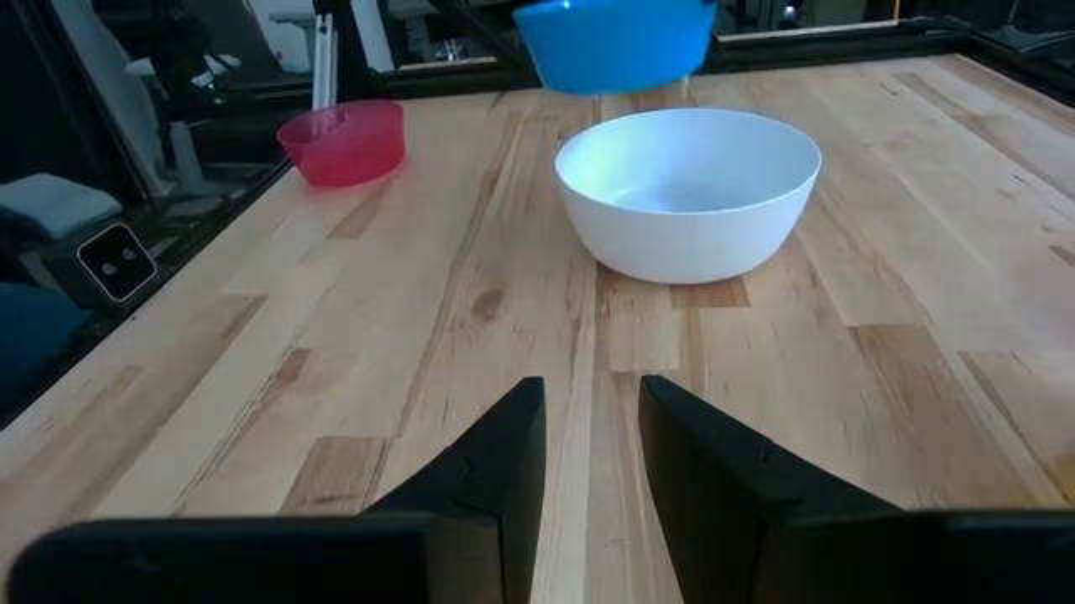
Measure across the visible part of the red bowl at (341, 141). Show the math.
Physical size ≈ 10.3 cm
Edge pixels: (293, 159), (403, 129)
Apparent size = √((403 − 293)² + (159 − 129)²) = 114 px
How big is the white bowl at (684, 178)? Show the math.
Physical size ≈ 13.4 cm
Edge pixels: (565, 196), (808, 196)
Apparent size = 808 − 565 = 243 px
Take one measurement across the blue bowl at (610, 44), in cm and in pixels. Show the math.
Physical size ≈ 9.8 cm
Edge pixels: (529, 46), (706, 46)
Apparent size = 706 − 529 = 177 px
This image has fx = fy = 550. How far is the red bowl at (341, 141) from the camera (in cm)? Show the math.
Depth = focal length × physical size ÷ apparent size = 550 × 10.3 ÷ 114 = 49.7 cm
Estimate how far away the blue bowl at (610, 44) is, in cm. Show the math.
Depth = focal length × physical size ÷ apparent size = 550 × 9.8 ÷ 177 = 30.5 cm
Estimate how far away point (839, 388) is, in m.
0.255
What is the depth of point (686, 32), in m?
0.287
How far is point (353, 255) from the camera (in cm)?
40.3
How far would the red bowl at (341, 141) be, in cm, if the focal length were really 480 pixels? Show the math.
Depth = focal length × physical size ÷ apparent size = 480 × 10.3 ÷ 114 = 43.4 cm
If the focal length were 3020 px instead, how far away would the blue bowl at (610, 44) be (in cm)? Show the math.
Depth = focal length × physical size ÷ apparent size = 3020 × 9.8 ÷ 177 = 167.2 cm
